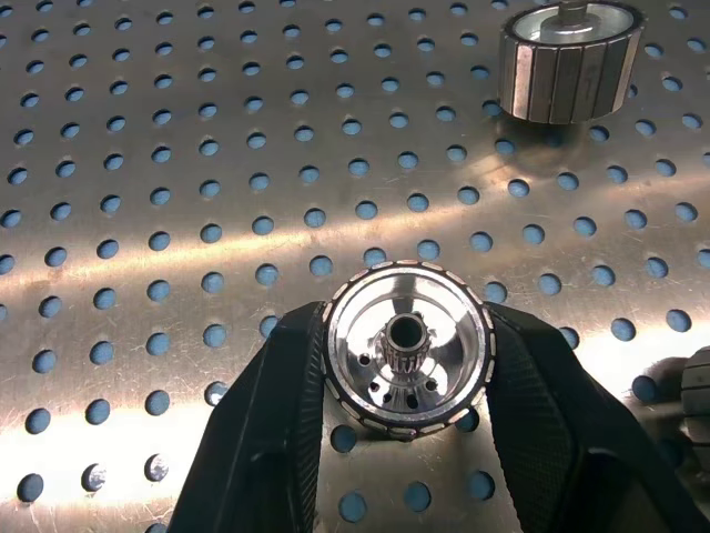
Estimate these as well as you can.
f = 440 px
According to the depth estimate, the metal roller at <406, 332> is 4 in from the camera.
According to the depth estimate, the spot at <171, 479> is 5 in from the camera.
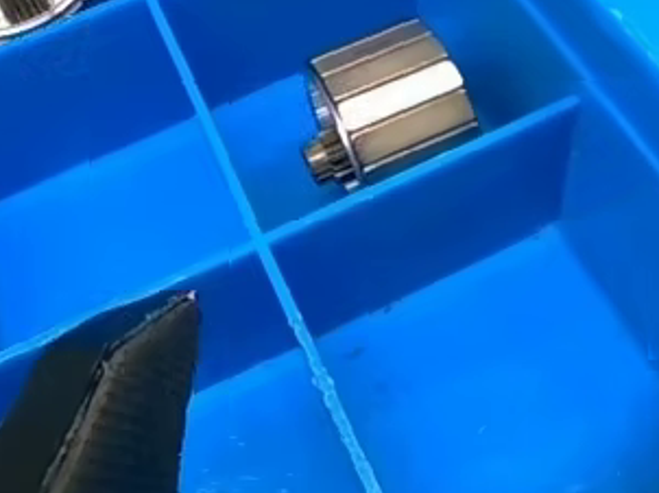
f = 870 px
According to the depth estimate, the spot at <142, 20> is 6 in from the camera.
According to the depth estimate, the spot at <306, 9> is 7 in from the camera.
